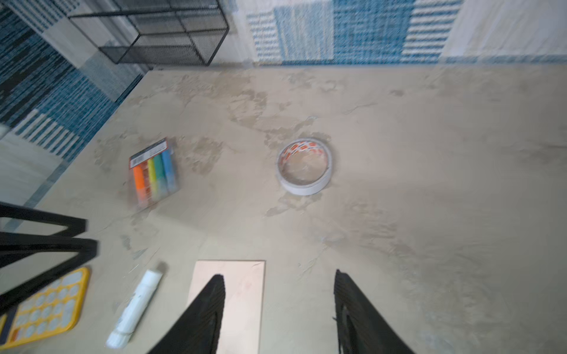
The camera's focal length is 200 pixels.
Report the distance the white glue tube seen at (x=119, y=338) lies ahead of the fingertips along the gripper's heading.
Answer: 8.9 centimeters.
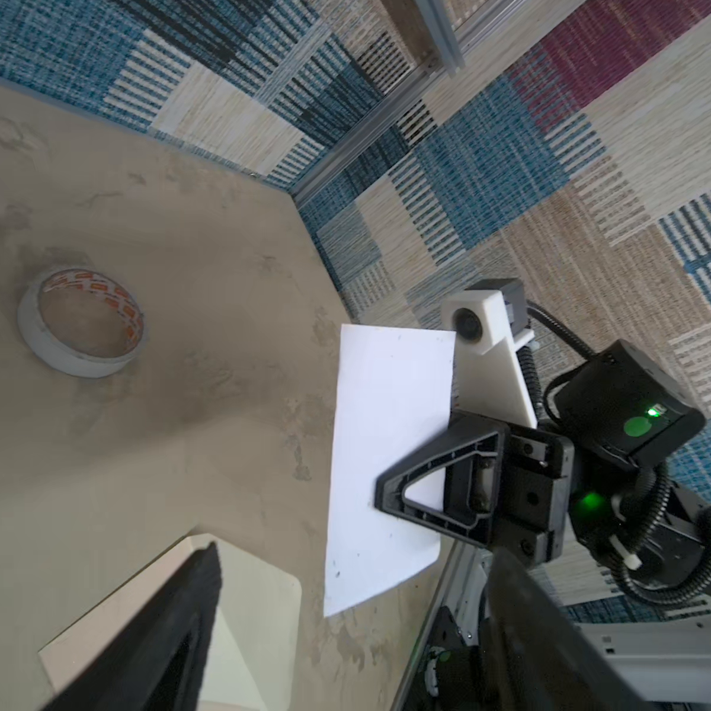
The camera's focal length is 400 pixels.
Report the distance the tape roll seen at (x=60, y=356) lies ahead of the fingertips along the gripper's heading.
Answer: 21.0 centimeters.
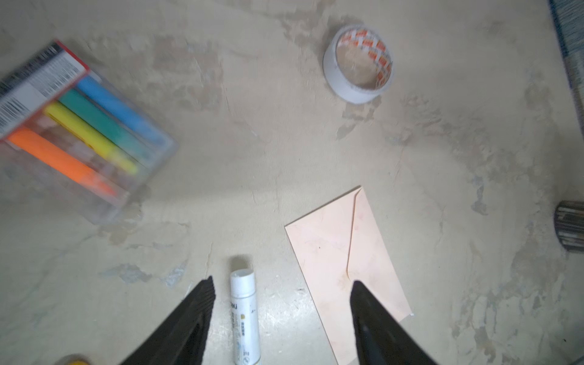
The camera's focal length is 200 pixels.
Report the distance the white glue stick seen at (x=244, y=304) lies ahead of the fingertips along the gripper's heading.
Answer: 6.2 centimeters.
